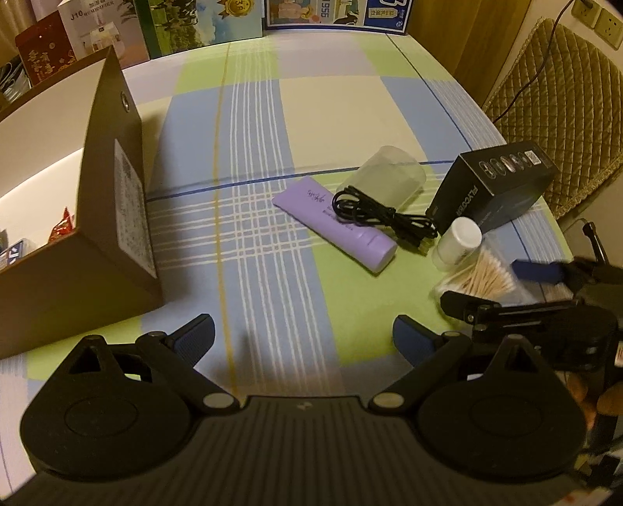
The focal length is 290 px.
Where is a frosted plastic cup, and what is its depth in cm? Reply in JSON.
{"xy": [386, 175], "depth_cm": 25.2}
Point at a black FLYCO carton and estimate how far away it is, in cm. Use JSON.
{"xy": [495, 187], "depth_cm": 17.2}
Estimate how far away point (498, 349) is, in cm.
7.4
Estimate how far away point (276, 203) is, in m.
0.249
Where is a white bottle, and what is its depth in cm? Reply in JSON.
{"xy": [458, 241], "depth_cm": 18.9}
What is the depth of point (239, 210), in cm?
24.5
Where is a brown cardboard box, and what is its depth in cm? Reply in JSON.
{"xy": [117, 218], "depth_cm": 15.4}
